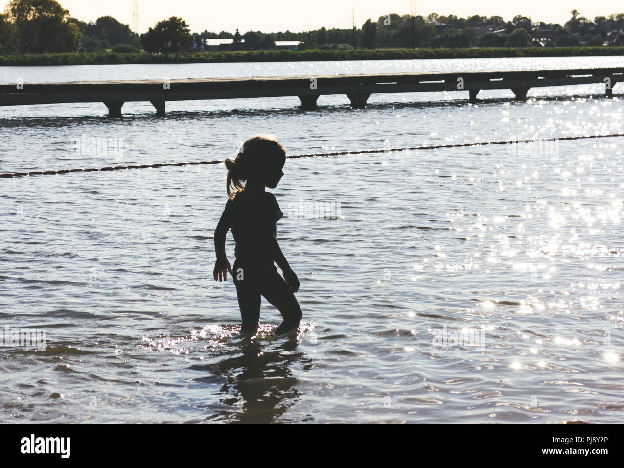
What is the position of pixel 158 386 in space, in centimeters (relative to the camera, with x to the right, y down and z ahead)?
(-97, 97, 481)

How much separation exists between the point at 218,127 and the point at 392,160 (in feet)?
36.5

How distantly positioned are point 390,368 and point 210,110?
1250 inches

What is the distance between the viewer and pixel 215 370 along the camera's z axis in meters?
5.08

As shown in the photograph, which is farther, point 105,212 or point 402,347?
point 105,212

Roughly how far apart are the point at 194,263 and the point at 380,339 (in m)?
3.11

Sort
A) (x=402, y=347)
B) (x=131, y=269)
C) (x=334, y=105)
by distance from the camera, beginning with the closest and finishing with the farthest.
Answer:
(x=402, y=347) → (x=131, y=269) → (x=334, y=105)

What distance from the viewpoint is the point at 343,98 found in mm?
45995

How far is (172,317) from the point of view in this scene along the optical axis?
6.25m

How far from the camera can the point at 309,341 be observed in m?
5.64

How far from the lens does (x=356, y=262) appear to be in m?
8.07

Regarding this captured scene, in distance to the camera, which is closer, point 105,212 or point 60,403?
point 60,403

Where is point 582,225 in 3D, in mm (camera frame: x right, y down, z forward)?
(3475, -104, 9756)

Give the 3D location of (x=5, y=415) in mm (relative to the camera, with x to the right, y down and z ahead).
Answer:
(-1762, 1044, 4364)

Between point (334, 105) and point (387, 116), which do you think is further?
point (334, 105)

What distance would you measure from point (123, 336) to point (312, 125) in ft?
73.2

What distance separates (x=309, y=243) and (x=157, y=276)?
2118 mm

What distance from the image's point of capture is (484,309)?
634 centimetres

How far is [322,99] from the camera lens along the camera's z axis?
45.4 meters

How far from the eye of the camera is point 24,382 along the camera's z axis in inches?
193

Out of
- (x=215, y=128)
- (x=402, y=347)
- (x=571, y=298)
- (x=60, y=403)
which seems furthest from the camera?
(x=215, y=128)

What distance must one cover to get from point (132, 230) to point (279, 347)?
16.3 ft

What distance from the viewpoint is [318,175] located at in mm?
15437
